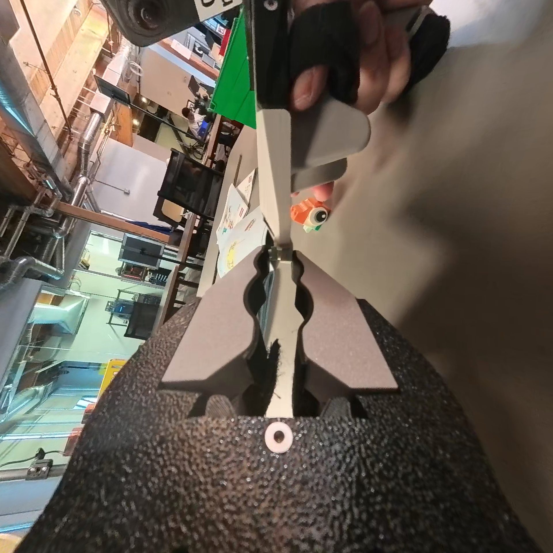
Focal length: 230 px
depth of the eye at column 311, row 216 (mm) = 190
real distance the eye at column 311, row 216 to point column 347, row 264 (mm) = 53
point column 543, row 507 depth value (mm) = 67
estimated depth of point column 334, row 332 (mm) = 79
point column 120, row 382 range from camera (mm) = 64
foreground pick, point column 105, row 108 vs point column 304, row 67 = point column 304, row 67
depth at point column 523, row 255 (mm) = 85
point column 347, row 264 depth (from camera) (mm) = 162
